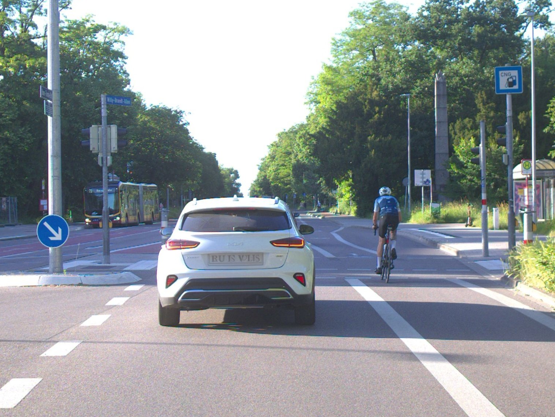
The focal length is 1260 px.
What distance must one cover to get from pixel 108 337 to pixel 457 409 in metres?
5.41

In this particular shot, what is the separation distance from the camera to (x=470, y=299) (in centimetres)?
1757

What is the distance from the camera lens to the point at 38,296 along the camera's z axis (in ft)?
62.6

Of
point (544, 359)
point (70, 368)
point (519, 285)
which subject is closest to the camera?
point (70, 368)

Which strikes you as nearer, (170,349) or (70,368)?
(70,368)

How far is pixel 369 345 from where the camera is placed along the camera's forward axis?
41.4ft

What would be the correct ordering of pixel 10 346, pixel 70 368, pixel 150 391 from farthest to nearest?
pixel 10 346
pixel 70 368
pixel 150 391

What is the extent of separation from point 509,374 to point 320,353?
1966 millimetres

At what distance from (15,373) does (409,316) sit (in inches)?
245

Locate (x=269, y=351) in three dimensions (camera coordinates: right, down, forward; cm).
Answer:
(-7, 137, 1211)

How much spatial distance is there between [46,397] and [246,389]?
153 centimetres

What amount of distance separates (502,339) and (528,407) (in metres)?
4.06

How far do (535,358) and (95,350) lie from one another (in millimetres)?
4166

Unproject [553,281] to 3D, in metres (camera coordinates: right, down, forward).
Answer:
(3.92, 1.02, 17.94)

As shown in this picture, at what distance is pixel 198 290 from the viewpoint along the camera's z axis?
1341cm

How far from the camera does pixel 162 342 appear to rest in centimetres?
1288

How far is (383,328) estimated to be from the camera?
1415cm

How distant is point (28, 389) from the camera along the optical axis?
9.69 m

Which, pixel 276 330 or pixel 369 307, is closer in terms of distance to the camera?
pixel 276 330

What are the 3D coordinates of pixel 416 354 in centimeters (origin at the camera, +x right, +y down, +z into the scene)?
(131, 137, 1193)

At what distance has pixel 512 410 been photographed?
8.94 metres

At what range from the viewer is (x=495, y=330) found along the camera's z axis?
1384 cm

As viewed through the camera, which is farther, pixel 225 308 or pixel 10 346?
pixel 225 308
